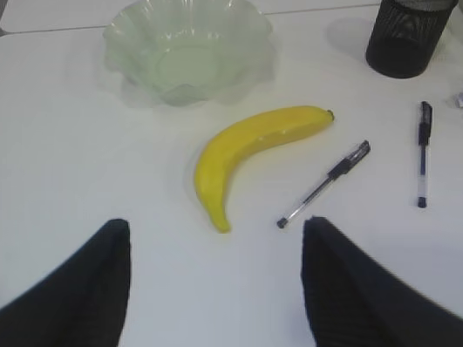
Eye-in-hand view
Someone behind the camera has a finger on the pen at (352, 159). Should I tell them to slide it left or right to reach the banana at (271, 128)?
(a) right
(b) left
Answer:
(b)
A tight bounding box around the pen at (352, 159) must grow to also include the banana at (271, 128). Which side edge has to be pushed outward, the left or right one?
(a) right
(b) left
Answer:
(b)
